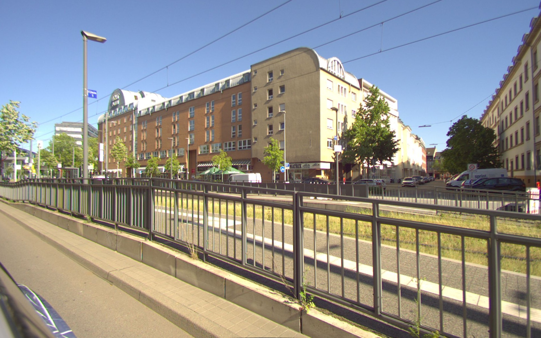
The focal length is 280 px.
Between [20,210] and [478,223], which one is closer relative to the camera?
[478,223]

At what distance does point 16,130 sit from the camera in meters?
17.2

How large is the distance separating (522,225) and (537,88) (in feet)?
96.2

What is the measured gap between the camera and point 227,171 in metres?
43.4

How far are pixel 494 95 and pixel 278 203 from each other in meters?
60.2

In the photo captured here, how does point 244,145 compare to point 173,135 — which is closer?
point 244,145

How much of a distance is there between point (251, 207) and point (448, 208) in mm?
8378

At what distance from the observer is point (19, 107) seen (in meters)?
17.6

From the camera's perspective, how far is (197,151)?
2268 inches

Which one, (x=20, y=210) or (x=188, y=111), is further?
(x=188, y=111)

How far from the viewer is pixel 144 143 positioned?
241ft

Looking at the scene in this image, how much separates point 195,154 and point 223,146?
10938mm

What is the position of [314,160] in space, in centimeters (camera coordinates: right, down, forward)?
(650, -93, 3832)

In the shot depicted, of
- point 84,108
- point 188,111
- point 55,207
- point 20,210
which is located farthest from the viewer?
point 188,111

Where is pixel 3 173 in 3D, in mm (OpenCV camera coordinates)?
(-19798, 435, 21161)

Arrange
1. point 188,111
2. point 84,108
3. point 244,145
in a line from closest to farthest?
point 84,108 → point 244,145 → point 188,111

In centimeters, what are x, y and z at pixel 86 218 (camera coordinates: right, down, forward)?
(-437, 121, 684)

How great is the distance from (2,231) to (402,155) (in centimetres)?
7154

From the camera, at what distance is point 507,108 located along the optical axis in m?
41.8

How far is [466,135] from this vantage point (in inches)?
1839

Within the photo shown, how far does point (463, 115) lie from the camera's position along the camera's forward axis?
5023 centimetres

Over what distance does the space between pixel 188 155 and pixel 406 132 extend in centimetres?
5169

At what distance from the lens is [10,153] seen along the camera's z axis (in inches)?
683
